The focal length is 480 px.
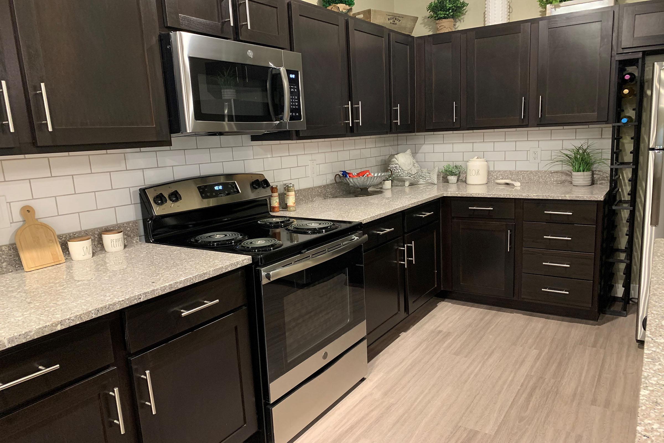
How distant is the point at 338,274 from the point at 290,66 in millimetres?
1135

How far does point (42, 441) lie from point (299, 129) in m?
1.84

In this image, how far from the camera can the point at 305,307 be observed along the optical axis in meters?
2.14

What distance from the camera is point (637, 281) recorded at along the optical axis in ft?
11.8

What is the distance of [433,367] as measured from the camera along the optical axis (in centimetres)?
279

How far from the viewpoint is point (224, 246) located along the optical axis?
2.09m

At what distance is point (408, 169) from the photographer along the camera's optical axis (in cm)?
404

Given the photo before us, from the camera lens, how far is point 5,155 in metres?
1.54

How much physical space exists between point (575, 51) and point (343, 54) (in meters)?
1.65

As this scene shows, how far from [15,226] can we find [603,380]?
2.90 meters

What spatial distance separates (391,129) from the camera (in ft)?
12.0

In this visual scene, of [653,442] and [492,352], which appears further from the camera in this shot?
[492,352]

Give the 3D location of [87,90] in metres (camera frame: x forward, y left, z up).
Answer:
(1.71, 0.88, 0.47)

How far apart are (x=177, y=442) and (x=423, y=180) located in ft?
9.77

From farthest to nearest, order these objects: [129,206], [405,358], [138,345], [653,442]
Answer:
[405,358]
[129,206]
[138,345]
[653,442]

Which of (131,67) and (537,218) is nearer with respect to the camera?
(131,67)

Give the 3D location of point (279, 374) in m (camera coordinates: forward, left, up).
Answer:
(2.02, 0.22, -0.65)

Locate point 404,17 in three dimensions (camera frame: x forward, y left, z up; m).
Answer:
(3.77, -0.57, 1.62)

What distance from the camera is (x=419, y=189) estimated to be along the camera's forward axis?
149 inches

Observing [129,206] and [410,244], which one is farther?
[410,244]

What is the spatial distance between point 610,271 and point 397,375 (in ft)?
6.48

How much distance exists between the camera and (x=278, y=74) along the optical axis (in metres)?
2.41

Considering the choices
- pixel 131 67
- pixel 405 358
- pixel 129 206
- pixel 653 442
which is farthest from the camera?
pixel 405 358
